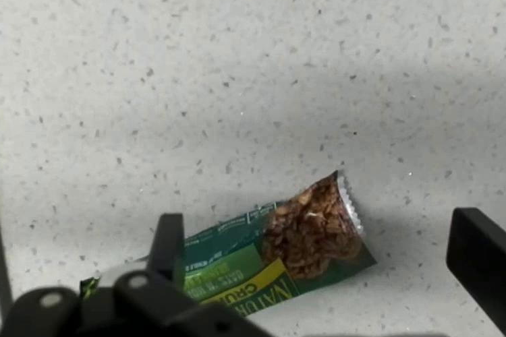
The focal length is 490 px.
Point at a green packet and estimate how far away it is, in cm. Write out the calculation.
Pixel: (287, 249)
Endpoints: (253, 209), (292, 297)
Size in the image = √((292 - 253)² + (297 - 209)²) = 96 px
Actual size ≈ 4.2 cm
Depth = focal length · actual size / size in the image = 490 · 4.2 / 96 = 21.4 cm
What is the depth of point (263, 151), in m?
0.211
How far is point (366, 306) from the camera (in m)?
0.240
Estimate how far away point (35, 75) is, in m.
0.201
